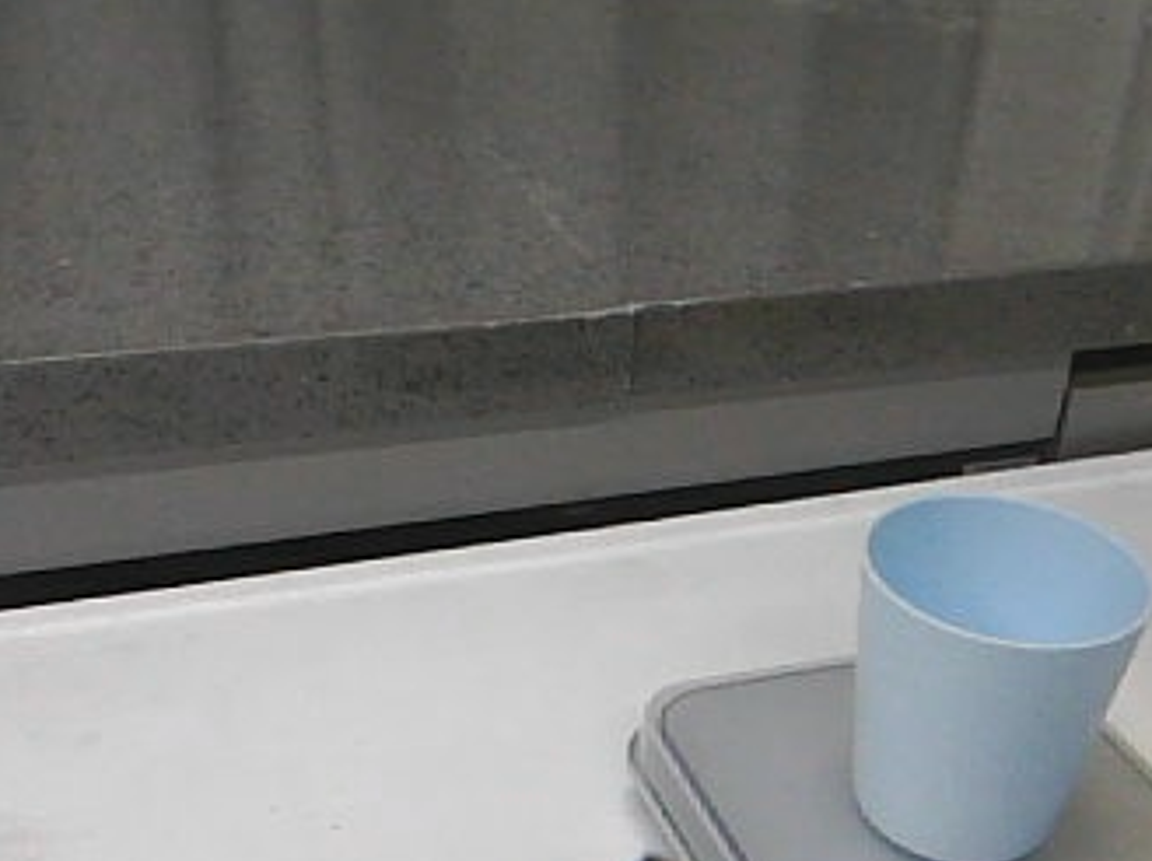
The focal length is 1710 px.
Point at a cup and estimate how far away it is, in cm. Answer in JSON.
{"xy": [1006, 610], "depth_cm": 48.3}
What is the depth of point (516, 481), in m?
0.670
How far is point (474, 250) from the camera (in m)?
0.674
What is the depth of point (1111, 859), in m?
0.482
